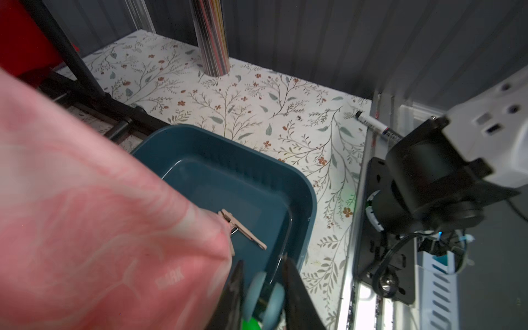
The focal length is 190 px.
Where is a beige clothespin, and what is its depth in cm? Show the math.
Pixel: (235, 223)
Edges: (220, 211), (263, 249)
Span in pixels = √((263 − 220)² + (249 − 211)²) = 57 px
True span ≈ 7.5 cm
Depth = focal length × true span / span in pixels = 190 × 7.5 / 57 = 25.0 cm
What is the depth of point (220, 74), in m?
0.455
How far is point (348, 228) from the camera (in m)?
0.271
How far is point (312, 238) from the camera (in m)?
0.259
